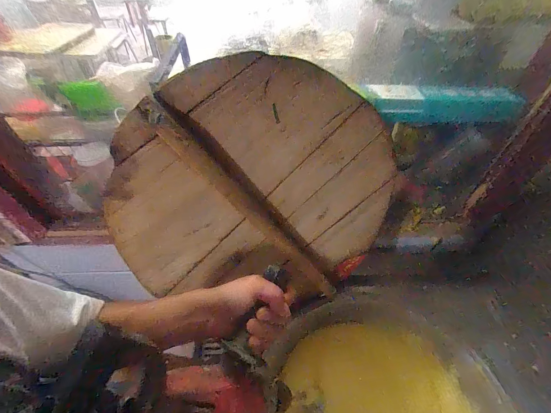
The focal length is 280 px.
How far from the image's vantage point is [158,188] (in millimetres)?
458

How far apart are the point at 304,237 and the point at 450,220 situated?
402 mm

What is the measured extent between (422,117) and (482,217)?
0.319 metres

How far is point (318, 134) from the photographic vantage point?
458mm

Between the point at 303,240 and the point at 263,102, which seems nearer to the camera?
the point at 263,102

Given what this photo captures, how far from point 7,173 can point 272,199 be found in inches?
22.19

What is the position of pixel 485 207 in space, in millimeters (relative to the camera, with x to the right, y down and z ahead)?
(494, 2, 650)

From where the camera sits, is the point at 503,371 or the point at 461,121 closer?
the point at 461,121

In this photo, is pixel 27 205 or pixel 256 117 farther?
pixel 27 205

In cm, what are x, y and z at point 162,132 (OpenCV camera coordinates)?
(-16.1, -10.5, 39.1)

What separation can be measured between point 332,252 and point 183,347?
0.367m

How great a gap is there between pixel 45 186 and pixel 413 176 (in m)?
0.822

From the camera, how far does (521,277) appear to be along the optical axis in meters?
0.610

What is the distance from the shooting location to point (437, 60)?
1.980 ft

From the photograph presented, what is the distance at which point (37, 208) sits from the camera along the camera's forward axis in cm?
61.9

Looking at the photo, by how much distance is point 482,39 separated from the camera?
1.856 ft

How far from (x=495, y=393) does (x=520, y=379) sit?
60 mm

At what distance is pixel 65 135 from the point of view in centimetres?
60.0

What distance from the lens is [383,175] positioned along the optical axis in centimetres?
53.9

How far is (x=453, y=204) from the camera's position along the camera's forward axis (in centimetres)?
66.0

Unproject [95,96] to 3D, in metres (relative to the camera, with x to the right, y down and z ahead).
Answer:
(-0.363, -0.222, 0.555)

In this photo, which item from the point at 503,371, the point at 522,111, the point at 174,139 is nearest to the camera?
the point at 174,139

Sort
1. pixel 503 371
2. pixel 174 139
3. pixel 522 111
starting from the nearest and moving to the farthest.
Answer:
pixel 174 139 → pixel 522 111 → pixel 503 371
